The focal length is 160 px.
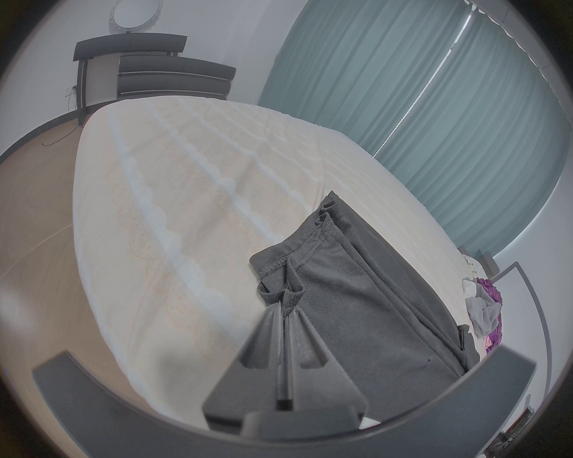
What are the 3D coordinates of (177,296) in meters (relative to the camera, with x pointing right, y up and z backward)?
(-0.068, -0.042, -0.081)

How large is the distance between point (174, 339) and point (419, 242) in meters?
0.519

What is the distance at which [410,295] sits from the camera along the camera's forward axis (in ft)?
0.553

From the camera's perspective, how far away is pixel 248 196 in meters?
0.162

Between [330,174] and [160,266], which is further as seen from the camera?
[330,174]

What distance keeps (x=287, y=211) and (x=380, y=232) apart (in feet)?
0.632

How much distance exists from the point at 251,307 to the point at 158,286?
63 mm

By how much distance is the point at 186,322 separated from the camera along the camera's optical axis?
2.95 inches

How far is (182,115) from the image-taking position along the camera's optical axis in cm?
21.8

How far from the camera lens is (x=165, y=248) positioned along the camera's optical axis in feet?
0.308

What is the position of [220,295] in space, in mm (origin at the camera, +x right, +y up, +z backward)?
(-44, -44, -95)

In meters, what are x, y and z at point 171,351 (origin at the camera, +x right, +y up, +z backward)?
(-0.064, -0.069, -0.061)

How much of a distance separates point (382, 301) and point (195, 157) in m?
0.275

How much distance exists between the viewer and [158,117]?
0.184 meters

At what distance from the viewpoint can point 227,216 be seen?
13.6cm

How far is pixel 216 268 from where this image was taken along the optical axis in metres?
0.104

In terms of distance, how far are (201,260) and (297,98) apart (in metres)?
2.077

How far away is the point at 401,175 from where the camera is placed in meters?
1.218

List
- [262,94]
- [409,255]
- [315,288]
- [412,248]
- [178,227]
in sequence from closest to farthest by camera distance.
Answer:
[178,227], [315,288], [409,255], [412,248], [262,94]

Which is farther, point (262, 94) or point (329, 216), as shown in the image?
point (262, 94)

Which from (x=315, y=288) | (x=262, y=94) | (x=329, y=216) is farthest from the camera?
(x=262, y=94)

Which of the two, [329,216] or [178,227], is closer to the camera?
[178,227]

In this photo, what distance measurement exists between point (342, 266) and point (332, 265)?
0.014 meters
